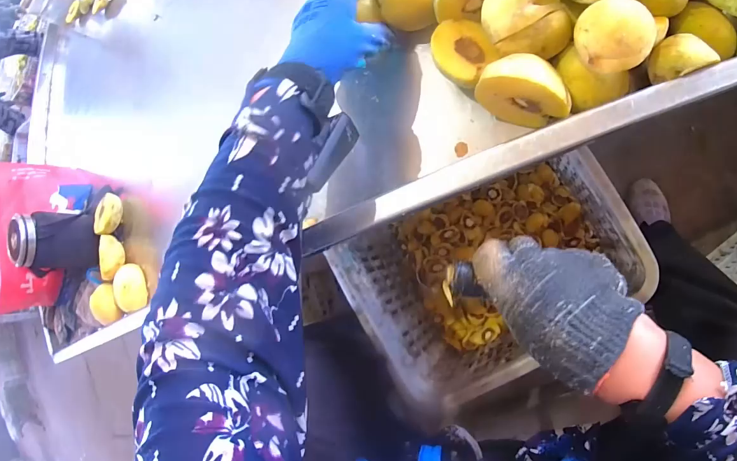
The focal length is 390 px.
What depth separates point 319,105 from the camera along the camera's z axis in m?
0.262

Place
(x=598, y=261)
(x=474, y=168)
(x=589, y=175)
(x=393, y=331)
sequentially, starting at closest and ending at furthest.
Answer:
(x=598, y=261)
(x=474, y=168)
(x=589, y=175)
(x=393, y=331)

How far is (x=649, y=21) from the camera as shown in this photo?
0.192 m

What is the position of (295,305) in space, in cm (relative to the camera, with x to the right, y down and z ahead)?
(-5.0, 5.0, 25.7)

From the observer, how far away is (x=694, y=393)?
16.0cm

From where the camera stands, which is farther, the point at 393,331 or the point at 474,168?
the point at 393,331

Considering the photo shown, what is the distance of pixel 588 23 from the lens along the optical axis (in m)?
0.209

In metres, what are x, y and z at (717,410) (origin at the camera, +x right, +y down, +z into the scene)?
(0.207, 0.116, 0.147)

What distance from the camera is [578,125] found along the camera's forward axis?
23.6 centimetres

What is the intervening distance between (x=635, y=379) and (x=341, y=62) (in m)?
0.295

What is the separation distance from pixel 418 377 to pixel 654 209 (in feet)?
1.584

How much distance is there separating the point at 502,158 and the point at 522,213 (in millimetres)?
383

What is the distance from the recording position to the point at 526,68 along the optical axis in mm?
235

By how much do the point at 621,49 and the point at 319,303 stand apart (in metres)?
0.581

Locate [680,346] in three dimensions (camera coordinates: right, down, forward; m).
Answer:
(0.191, 0.076, 0.179)

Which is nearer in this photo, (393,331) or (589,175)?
(589,175)

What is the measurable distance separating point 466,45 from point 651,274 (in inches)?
12.80

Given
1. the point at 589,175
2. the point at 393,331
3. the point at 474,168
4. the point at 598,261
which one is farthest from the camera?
the point at 393,331

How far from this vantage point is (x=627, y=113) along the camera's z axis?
219 mm

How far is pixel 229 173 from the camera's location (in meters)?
0.234

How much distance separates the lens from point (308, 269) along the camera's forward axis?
0.668 meters

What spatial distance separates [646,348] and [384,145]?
27.5cm

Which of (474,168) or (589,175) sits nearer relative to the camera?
(474,168)
